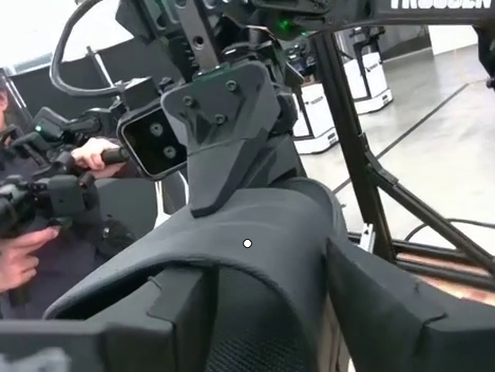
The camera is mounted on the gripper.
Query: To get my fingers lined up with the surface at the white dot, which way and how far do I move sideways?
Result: left 0.8cm
